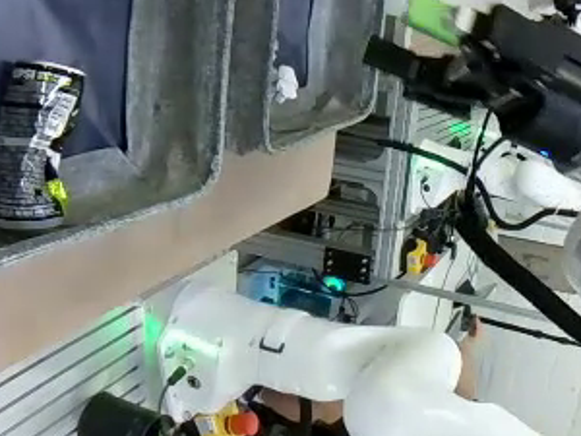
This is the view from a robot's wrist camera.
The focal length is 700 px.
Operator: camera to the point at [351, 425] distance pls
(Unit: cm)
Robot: The point at [351, 425] sits about 81.3 cm away.
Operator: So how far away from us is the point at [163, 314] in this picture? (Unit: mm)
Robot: It's roughly 955 mm from the lens.
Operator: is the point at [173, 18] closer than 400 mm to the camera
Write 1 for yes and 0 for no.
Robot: 0
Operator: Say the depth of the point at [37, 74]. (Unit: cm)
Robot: Depth: 44.2 cm.
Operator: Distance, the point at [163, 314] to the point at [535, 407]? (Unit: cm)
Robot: Just about 316.8 cm.
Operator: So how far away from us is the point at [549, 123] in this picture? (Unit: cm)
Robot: I'd say 46.0 cm.
